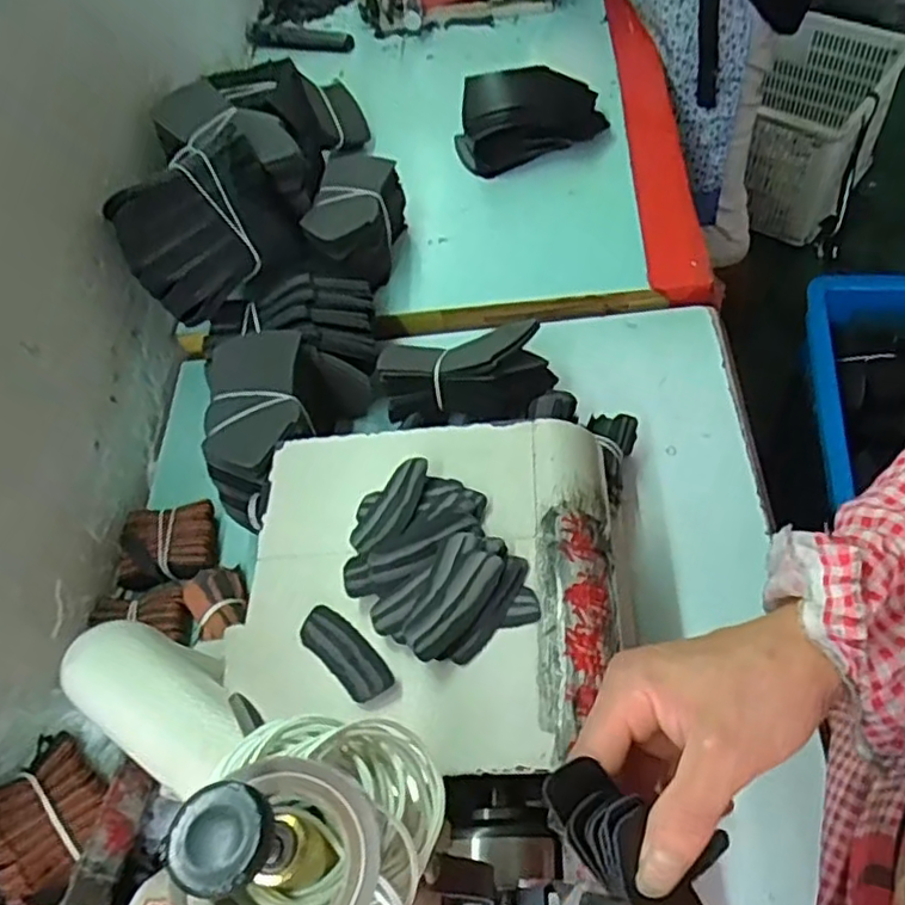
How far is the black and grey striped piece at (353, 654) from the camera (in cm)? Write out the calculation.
Endpoints: (309, 612), (383, 694)
Physical size ≈ 6.3 cm
Apparent size = √((383 - 309)² + (694 - 612)²) = 110 px
Focal length ≈ 740 px
Distance from the camera = focal length · physical size / apparent size = 740 · 6.3 / 110 = 42.4 cm
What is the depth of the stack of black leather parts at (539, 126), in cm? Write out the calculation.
Endpoints: (462, 122), (608, 122)
Physical size ≈ 16.3 cm
Apparent size = 608 - 462 = 146 px
Distance from the camera = focal length · physical size / apparent size = 740 · 16.3 / 146 = 82.6 cm
